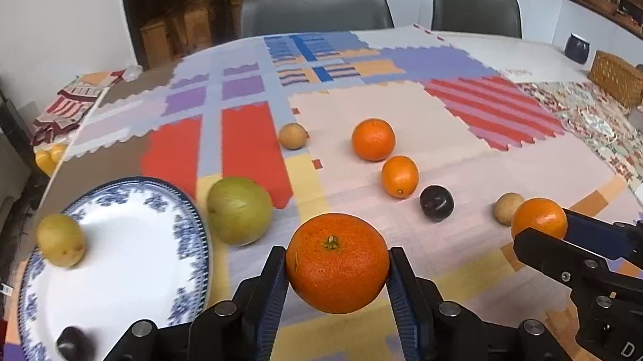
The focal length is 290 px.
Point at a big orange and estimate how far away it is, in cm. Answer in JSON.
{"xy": [336, 259], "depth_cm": 9.9}
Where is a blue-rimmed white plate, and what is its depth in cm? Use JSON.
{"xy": [144, 265], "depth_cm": 17.7}
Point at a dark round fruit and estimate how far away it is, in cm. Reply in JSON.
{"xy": [436, 201], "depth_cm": 20.7}
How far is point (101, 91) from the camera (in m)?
0.901
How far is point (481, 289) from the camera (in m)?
0.175
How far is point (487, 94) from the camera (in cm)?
38.5
